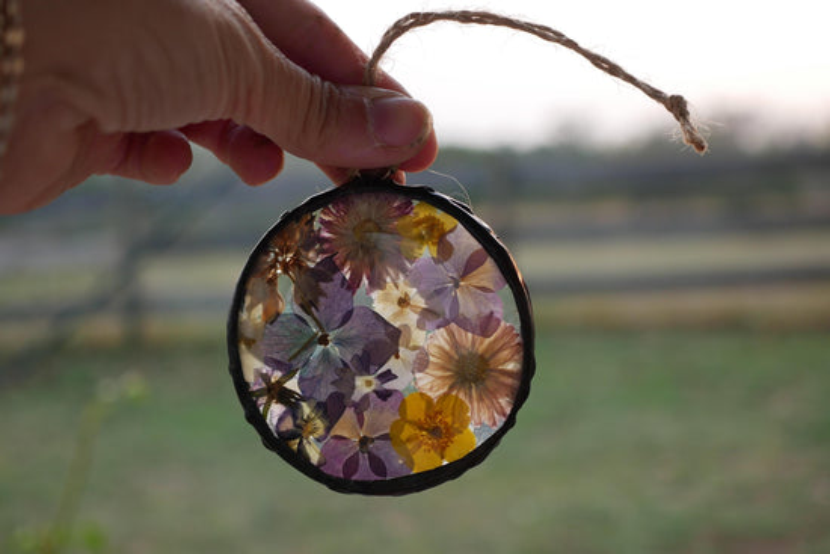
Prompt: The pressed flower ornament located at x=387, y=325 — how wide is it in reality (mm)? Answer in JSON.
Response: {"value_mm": 79}

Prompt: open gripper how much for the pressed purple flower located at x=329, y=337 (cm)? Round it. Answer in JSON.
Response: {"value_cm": 3}

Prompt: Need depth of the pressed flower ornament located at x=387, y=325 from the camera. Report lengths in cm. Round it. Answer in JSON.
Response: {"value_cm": 30}

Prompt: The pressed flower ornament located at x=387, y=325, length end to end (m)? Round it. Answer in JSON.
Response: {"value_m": 0.13}

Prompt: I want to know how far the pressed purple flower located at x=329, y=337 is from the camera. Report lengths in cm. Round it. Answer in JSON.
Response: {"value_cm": 30}

